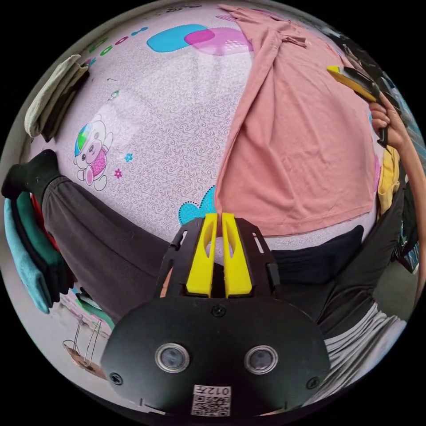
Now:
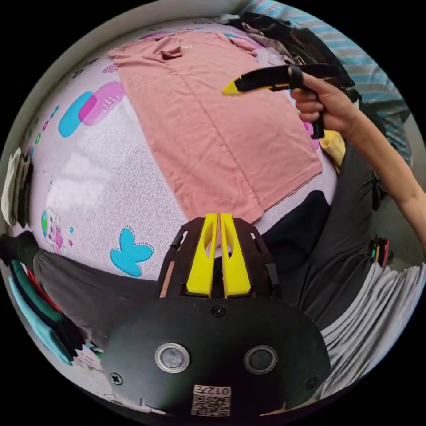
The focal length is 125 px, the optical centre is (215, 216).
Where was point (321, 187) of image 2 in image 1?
[364, 225]
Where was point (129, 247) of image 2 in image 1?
[210, 206]
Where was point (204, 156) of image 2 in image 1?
[318, 154]
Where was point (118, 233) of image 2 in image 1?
[204, 184]
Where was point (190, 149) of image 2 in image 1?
[311, 141]
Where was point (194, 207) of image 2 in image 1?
[295, 194]
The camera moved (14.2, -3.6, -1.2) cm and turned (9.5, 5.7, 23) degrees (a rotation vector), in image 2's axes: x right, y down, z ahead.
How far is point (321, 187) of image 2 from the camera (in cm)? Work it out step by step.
In image 1: (364, 225)
Lens distortion: too large to triangulate
Depth ~ 32.2 cm
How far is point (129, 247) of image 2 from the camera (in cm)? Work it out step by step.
In image 1: (210, 206)
Lens distortion: too large to triangulate
Depth ~ 20.4 cm
